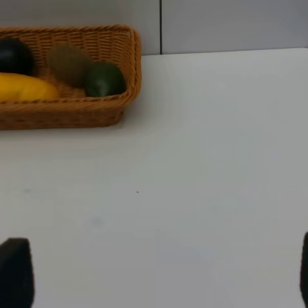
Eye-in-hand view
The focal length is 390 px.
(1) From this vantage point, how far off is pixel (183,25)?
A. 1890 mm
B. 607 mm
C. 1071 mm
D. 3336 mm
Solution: B.
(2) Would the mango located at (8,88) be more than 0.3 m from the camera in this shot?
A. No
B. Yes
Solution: B.
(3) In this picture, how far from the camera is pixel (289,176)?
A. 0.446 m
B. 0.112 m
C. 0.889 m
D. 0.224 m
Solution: A.
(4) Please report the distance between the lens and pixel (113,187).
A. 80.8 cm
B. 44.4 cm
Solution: B.
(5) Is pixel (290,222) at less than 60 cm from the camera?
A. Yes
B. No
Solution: A.
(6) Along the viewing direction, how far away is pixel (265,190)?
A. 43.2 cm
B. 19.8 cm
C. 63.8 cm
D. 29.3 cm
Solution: A.
